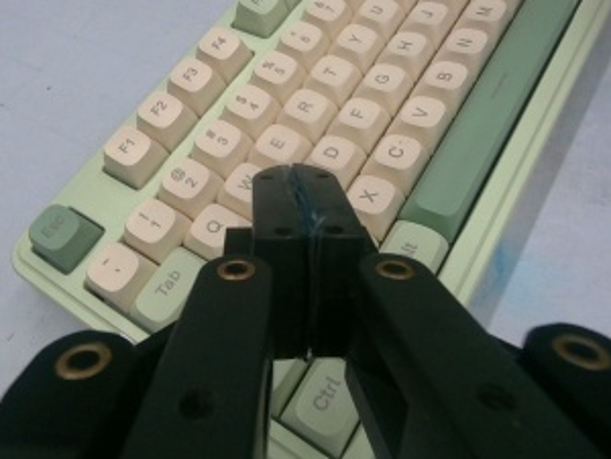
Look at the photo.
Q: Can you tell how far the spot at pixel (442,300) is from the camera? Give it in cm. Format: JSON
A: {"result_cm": 7.2}
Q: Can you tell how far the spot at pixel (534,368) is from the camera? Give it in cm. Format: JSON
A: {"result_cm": 6.4}
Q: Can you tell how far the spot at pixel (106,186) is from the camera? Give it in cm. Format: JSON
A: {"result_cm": 15.7}
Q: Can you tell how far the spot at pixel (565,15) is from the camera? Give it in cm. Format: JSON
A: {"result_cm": 17.4}
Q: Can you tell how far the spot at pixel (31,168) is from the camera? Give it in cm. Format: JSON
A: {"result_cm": 20.7}
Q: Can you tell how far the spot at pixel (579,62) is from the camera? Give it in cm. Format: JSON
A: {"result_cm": 17.1}
